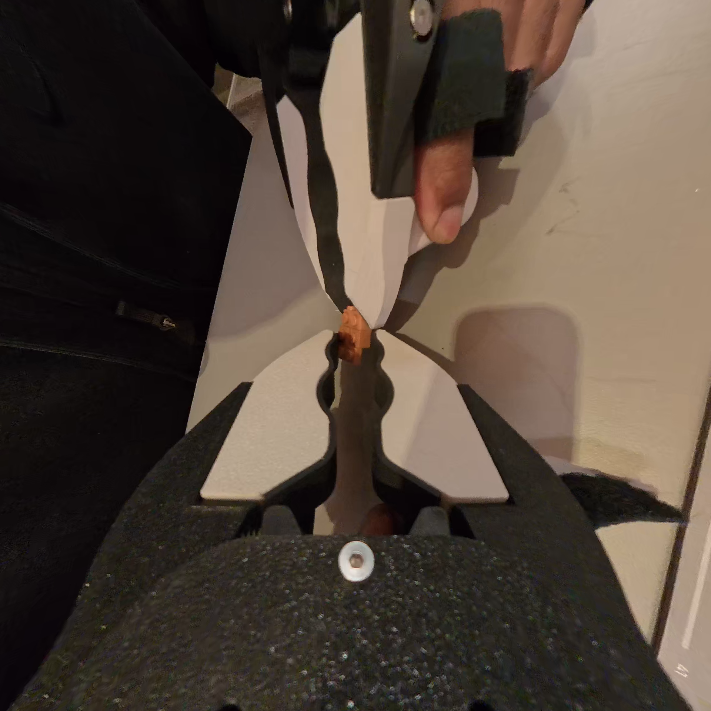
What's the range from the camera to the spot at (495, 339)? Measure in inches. 5.3 in
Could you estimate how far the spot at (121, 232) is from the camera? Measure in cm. 17.7 cm
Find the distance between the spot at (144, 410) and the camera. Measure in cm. 19.6 cm
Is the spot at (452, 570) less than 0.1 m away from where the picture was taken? yes
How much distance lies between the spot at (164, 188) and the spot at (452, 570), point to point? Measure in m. 0.252 m
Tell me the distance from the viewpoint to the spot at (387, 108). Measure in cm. 7.4 cm
